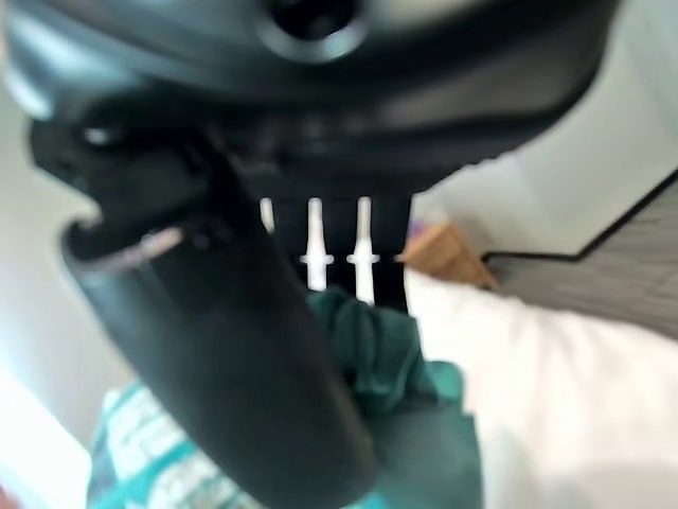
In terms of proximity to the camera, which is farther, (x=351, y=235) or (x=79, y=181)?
(x=351, y=235)

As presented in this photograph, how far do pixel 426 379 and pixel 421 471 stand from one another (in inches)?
0.97

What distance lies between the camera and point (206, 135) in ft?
0.180

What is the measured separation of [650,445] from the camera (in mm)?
199

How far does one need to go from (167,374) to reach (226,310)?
0.061 feet

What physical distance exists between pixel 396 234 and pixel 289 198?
50 millimetres

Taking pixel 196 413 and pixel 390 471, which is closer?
pixel 196 413

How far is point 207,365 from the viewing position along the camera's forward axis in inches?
2.55

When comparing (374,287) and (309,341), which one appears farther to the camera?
(374,287)

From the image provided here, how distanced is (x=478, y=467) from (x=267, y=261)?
85 mm

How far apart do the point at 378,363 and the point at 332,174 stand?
0.059m

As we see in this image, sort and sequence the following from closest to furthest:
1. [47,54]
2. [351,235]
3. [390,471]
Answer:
[47,54] → [390,471] → [351,235]

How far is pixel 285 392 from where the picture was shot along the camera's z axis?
2.81 inches

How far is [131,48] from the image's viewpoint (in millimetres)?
44

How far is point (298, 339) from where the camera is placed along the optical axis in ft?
0.230

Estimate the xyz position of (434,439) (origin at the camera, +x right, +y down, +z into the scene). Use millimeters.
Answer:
(28, 50, 91)

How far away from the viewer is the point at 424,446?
91 millimetres

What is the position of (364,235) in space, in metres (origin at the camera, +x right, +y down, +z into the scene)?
(0.010, -0.011, 0.124)

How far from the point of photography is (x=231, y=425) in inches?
2.81

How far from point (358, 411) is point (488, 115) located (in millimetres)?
78

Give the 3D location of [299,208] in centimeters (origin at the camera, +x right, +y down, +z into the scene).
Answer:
(-1.4, -2.0, 11.1)

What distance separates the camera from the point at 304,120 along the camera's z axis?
0.052m

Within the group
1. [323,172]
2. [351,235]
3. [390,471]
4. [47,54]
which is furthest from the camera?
[351,235]
